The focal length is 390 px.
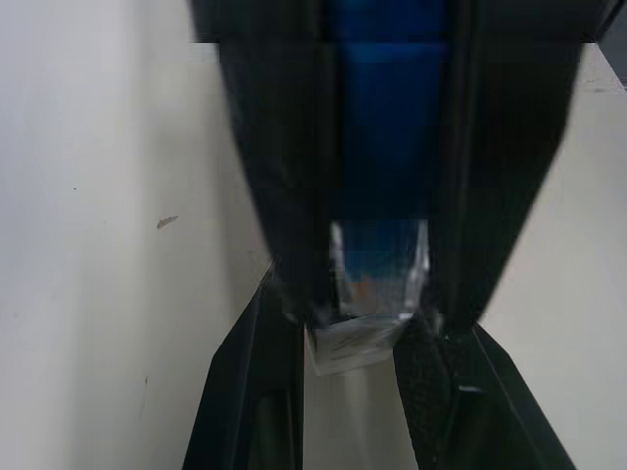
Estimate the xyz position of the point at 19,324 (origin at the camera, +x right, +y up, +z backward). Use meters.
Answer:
(-0.092, -0.028, -0.119)

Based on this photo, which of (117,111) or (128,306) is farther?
(117,111)

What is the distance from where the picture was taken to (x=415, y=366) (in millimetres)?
72

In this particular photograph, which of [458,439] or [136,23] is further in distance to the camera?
[136,23]

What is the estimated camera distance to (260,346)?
2.59 inches

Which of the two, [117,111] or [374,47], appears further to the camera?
[117,111]

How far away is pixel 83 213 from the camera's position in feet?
0.445

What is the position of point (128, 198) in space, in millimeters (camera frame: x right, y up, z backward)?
(-66, 14, -138)

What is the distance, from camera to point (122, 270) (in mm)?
125

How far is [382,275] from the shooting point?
0.200ft

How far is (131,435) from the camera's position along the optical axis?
0.104 m

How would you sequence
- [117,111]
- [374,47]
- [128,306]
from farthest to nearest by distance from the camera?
[117,111]
[128,306]
[374,47]

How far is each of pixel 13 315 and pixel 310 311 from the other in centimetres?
11.2

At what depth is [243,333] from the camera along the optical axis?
68 millimetres

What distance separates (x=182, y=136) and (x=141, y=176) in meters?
0.022

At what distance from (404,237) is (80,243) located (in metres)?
0.118

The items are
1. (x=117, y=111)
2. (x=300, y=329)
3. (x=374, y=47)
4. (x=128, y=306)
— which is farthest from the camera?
(x=117, y=111)

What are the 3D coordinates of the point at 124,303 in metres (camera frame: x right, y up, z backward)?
(-0.059, -0.021, -0.120)

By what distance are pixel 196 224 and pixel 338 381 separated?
7.0 cm

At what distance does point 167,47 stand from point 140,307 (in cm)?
12.0

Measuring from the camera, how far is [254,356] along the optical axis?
0.064 meters

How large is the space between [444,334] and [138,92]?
156mm

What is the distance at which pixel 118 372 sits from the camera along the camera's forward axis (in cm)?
11.1
